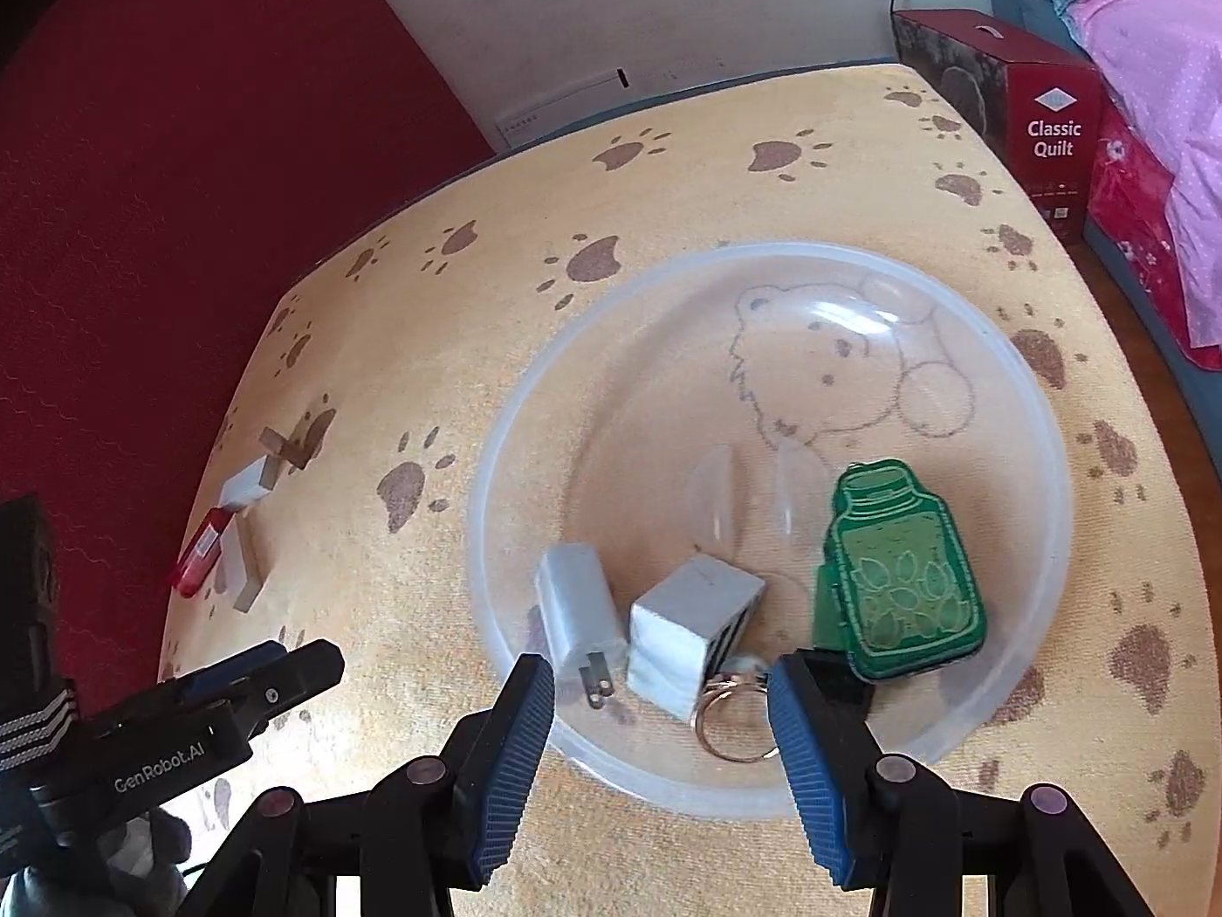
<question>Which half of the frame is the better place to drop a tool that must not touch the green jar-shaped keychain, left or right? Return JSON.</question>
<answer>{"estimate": "left"}</answer>
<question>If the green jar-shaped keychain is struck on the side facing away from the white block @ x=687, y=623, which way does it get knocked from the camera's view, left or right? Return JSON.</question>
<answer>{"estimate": "left"}</answer>
